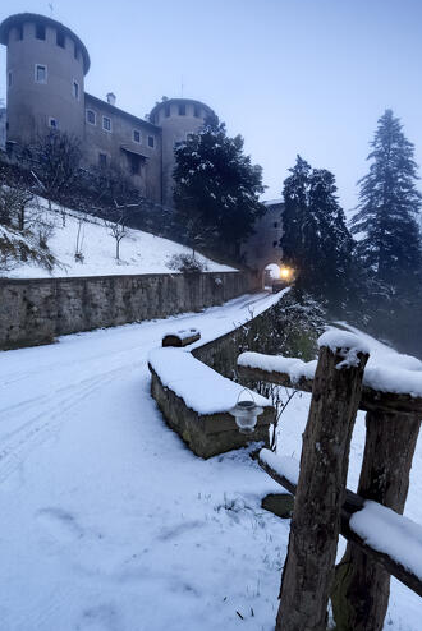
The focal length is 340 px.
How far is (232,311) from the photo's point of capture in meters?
19.4

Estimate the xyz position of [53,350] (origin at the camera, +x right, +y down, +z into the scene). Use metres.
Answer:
(-4.15, 0.94, 8.90)

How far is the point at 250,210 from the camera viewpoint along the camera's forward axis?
101 feet

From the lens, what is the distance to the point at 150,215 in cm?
2841

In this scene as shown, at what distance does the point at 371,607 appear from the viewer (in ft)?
5.70

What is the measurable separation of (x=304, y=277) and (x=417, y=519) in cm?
1965

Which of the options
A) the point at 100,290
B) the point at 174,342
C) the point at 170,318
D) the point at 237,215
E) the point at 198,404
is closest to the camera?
the point at 198,404

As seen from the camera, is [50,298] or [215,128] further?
[215,128]

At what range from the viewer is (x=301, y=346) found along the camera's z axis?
1218 cm

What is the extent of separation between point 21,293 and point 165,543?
8.89m

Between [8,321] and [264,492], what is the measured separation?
855 centimetres

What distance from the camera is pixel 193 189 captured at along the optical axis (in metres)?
29.0

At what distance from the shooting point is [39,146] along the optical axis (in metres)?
24.6

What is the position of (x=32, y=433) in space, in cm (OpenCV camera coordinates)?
(-233, 155, 437)

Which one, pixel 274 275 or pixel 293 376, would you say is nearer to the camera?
pixel 293 376

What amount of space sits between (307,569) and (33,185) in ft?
80.9

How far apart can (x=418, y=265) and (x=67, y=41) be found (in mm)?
35322

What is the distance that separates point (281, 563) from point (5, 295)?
9.30m

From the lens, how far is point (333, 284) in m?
23.6

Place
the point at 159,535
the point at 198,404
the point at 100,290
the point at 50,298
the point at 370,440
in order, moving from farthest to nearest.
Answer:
1. the point at 100,290
2. the point at 50,298
3. the point at 198,404
4. the point at 159,535
5. the point at 370,440

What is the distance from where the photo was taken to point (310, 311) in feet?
65.0

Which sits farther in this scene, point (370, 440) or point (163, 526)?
point (163, 526)

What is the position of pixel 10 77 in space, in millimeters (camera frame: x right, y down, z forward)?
(-16779, -19946, 29760)
